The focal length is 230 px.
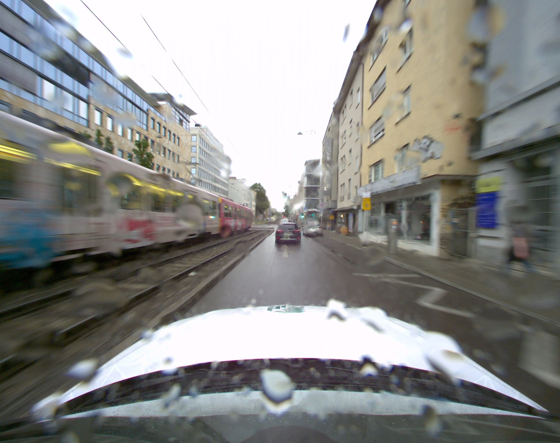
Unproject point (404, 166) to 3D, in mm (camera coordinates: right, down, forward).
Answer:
(6748, -2897, 12154)

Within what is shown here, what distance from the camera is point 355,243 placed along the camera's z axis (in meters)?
14.8

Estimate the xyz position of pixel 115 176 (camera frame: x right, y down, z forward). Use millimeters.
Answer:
(-5123, -1379, 7151)

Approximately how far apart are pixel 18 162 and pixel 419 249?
14.7 metres

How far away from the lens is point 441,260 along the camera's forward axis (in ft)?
27.8

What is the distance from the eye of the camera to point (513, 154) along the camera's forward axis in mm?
6130

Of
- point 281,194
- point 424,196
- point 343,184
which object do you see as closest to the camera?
point 424,196

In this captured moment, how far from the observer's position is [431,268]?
6947mm

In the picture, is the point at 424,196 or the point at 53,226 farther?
the point at 424,196

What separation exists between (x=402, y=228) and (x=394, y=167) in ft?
11.7

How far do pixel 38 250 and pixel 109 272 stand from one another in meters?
1.88

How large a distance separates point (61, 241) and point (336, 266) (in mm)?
7570

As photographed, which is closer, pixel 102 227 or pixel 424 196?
pixel 102 227

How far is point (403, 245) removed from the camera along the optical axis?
471 inches

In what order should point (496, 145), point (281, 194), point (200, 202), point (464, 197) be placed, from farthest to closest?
point (281, 194), point (200, 202), point (464, 197), point (496, 145)

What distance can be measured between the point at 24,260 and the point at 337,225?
2778 centimetres

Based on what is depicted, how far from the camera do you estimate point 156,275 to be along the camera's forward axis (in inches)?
261

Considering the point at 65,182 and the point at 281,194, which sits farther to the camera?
the point at 281,194

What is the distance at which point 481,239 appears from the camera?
23.1 feet

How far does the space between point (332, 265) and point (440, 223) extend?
16.4ft

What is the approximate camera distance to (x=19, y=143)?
4530mm

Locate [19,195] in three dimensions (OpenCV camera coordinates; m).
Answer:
(-5.48, -0.54, 4.87)

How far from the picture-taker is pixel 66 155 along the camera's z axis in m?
5.56
